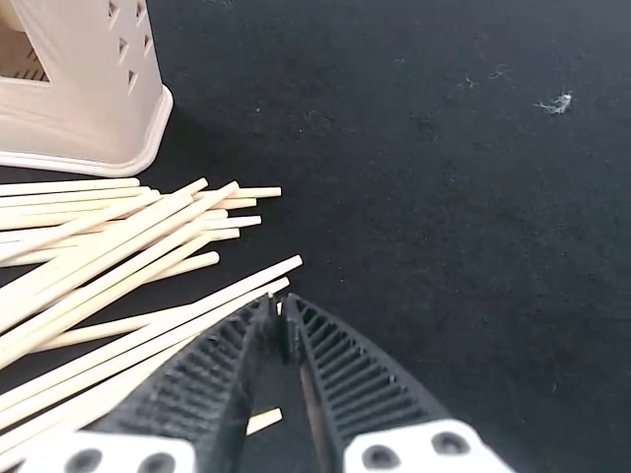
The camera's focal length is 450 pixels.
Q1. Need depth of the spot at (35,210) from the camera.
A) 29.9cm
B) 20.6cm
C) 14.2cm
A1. B

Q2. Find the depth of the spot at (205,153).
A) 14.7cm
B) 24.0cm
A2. B

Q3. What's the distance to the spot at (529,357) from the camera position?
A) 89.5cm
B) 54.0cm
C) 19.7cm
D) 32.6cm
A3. C

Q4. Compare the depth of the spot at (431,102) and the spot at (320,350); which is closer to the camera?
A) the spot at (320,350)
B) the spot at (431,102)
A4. A

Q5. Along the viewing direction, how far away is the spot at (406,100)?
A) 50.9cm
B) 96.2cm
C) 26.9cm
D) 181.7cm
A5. C

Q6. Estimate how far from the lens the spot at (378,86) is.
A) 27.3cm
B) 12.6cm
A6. A

